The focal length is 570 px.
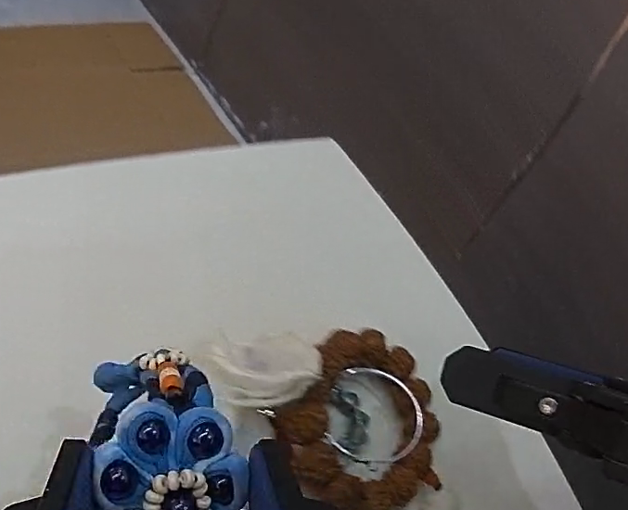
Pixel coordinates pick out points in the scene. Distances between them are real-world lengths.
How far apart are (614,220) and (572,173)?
0.074 metres

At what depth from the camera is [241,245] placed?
0.307 m

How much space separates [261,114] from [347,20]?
292 mm

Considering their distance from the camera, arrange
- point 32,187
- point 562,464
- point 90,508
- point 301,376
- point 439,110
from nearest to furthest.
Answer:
point 90,508, point 301,376, point 32,187, point 562,464, point 439,110

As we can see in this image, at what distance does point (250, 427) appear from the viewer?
228 mm

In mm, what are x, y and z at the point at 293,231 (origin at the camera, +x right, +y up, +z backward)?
(-12, 14, -330)

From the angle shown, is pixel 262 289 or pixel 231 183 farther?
pixel 231 183

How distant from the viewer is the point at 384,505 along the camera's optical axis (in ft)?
0.740

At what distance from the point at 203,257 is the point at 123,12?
1.301 metres

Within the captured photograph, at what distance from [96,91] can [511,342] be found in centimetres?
89.9

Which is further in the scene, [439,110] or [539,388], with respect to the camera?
[439,110]

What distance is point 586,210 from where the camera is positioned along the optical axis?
619 millimetres

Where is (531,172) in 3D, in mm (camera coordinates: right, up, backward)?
(276, 104, -673)

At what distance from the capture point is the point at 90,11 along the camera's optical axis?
1.291 meters

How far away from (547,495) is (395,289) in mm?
149

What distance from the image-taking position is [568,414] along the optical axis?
14.9cm

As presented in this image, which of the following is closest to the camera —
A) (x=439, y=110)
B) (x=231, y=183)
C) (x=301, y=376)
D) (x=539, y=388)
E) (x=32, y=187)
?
(x=539, y=388)

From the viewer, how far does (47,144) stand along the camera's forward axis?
0.920 metres

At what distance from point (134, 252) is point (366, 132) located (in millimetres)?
664

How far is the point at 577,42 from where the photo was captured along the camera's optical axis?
58.8 centimetres

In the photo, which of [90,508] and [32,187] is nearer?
[90,508]

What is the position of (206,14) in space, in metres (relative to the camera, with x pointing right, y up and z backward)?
(-0.213, 0.538, -1.176)

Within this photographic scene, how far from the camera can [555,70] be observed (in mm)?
620
